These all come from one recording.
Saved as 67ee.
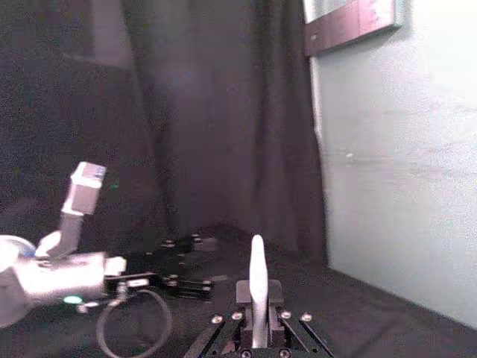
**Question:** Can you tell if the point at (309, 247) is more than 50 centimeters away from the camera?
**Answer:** yes

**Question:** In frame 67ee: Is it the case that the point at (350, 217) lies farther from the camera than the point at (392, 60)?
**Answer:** yes

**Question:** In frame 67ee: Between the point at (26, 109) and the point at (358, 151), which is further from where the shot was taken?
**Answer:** the point at (358, 151)

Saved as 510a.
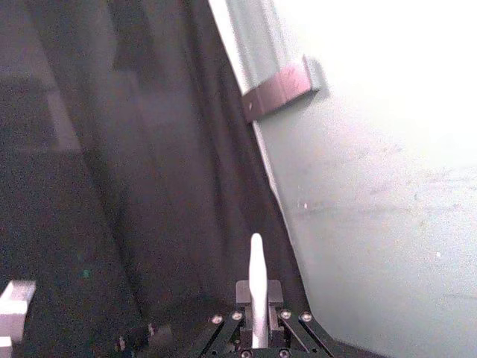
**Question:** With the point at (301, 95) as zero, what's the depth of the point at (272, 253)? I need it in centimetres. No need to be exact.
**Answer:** 16 centimeters

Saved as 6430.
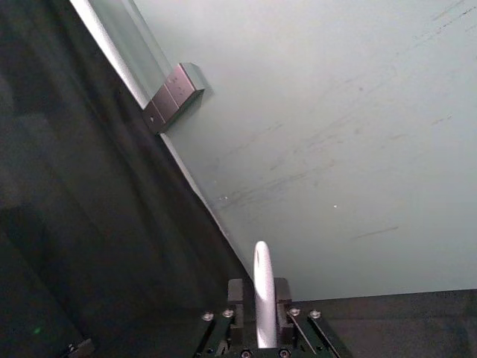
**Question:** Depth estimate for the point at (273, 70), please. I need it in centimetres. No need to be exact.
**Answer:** 67 centimeters

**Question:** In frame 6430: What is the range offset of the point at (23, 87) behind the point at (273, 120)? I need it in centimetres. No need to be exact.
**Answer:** 12 centimeters

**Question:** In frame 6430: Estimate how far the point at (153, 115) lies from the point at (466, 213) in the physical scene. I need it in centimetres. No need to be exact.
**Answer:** 84 centimeters

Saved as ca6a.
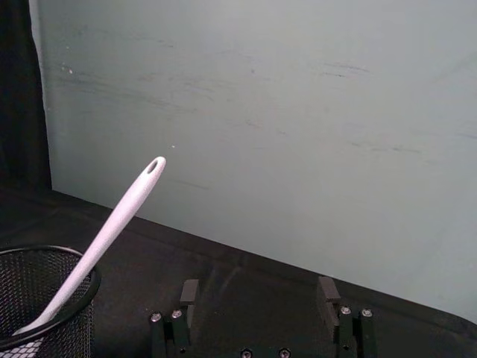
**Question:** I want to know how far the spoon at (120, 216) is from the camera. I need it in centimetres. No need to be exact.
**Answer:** 19 centimeters

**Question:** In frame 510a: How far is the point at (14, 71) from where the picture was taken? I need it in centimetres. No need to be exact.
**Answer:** 71 centimeters

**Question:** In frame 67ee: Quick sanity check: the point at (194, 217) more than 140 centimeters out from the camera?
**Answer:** no

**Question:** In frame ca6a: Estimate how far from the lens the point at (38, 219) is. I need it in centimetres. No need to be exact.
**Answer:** 42 centimeters

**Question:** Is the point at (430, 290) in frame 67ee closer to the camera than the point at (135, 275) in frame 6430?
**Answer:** yes

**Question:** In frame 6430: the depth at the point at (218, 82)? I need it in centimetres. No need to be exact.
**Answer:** 77 centimeters

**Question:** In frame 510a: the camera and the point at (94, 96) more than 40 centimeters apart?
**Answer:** yes

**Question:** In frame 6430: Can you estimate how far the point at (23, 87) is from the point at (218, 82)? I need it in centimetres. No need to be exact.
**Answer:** 57 centimeters

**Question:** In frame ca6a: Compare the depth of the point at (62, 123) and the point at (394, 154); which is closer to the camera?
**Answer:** the point at (394, 154)

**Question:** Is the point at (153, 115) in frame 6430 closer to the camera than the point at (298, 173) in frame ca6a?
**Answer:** no

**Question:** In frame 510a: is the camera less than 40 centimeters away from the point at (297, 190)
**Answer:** no

